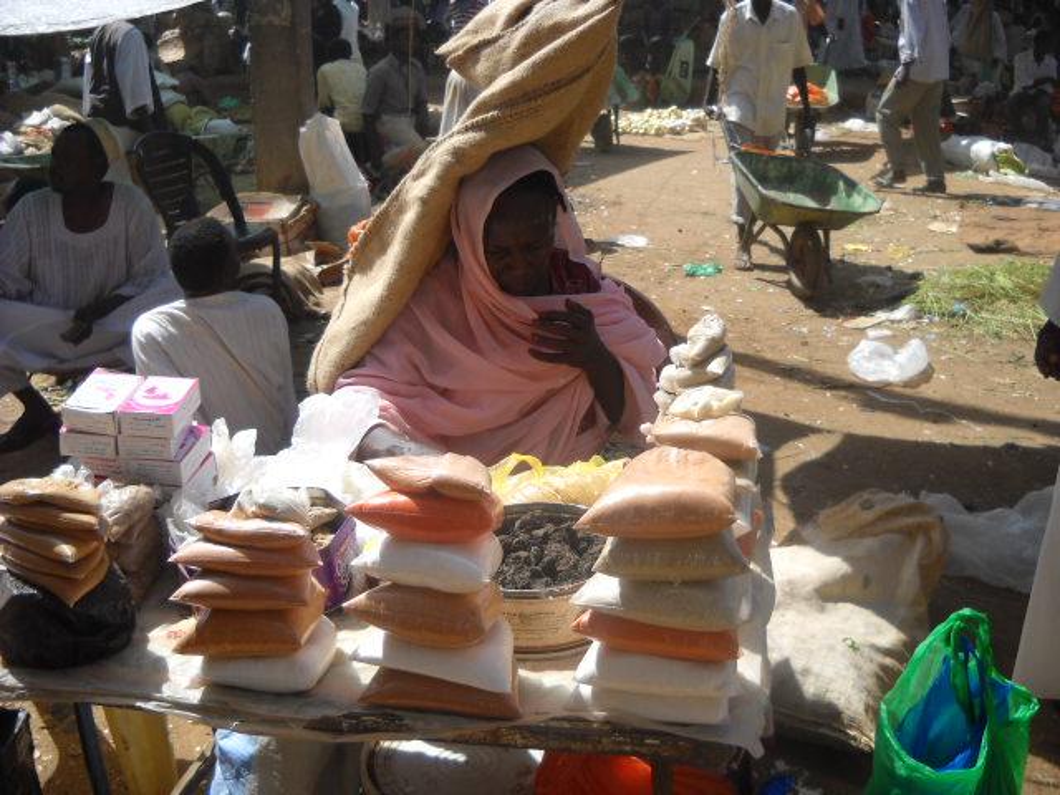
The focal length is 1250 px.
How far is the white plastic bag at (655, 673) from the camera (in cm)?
164.1
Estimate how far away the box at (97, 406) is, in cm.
222.3
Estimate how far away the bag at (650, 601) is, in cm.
160.5
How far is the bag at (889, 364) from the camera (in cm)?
529.0
